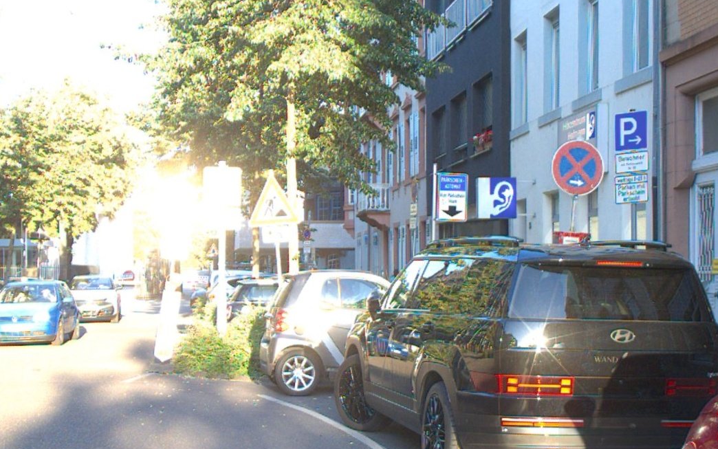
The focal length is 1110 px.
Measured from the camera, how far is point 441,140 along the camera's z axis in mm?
32209

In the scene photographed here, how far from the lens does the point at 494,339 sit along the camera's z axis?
7305 mm

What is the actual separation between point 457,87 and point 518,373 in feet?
74.0

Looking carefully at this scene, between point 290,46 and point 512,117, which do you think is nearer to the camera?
point 290,46

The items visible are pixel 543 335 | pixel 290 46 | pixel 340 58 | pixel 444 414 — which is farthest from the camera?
pixel 290 46

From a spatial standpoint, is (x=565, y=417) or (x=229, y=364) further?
(x=229, y=364)

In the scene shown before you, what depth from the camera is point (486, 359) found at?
24.0ft

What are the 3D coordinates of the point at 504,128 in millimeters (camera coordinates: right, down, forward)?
(3226, -2012, 24930)

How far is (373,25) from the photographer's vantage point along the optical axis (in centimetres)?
1811

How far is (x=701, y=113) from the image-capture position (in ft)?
52.8

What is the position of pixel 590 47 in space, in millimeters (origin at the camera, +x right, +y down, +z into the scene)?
(4191, -3050, 20517)

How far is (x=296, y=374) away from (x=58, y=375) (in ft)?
15.1

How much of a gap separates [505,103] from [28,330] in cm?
1150

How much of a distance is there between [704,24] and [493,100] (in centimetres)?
1039

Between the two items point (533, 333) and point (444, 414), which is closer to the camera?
point (533, 333)

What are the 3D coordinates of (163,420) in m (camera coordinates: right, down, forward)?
(-1.98, 1.89, 11.11)

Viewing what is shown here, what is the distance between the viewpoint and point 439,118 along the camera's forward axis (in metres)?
32.6

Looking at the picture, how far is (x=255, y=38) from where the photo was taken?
18748mm

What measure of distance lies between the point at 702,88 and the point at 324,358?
6433mm

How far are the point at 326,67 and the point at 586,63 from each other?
5.44m

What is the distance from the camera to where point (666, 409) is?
24.7 feet

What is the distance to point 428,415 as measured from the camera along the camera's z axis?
8364 millimetres

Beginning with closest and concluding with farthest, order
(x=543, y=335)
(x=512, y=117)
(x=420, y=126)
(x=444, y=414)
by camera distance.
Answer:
(x=543, y=335) → (x=444, y=414) → (x=512, y=117) → (x=420, y=126)
